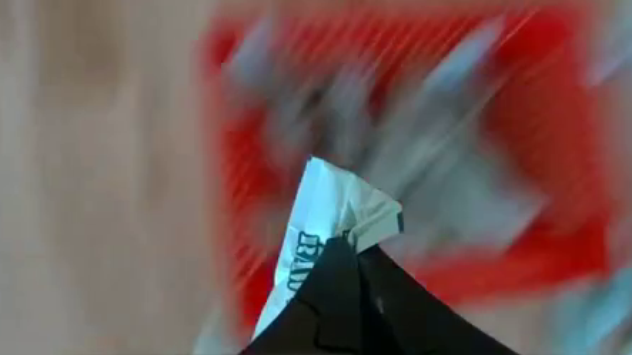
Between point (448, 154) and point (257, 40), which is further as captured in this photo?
point (448, 154)

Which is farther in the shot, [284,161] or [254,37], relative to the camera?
[284,161]

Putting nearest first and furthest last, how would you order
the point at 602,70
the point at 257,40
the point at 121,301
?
1. the point at 257,40
2. the point at 121,301
3. the point at 602,70

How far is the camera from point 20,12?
198 mm

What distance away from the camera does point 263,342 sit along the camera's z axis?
0.06 m

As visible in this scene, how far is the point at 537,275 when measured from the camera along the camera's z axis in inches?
7.05

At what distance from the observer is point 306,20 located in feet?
0.57

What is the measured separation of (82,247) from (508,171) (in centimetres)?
19.7

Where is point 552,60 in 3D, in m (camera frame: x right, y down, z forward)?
(0.102, -0.050, 0.198)

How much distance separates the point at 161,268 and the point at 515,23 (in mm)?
186

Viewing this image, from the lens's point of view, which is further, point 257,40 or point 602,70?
point 602,70

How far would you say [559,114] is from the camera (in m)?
0.20

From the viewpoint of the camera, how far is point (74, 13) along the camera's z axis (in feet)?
0.66

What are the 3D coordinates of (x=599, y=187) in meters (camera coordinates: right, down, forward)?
(0.113, 0.004, 0.183)

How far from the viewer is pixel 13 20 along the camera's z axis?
198 mm

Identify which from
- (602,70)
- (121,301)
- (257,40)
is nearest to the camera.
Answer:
(257,40)

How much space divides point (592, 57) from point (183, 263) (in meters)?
0.23

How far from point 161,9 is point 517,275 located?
189mm

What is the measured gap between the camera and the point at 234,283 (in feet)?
0.67

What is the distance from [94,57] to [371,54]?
0.12 m

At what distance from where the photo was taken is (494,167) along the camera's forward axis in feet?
0.71

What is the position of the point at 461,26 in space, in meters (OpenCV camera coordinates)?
(0.061, -0.063, 0.194)

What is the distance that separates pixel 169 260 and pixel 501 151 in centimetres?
16.2
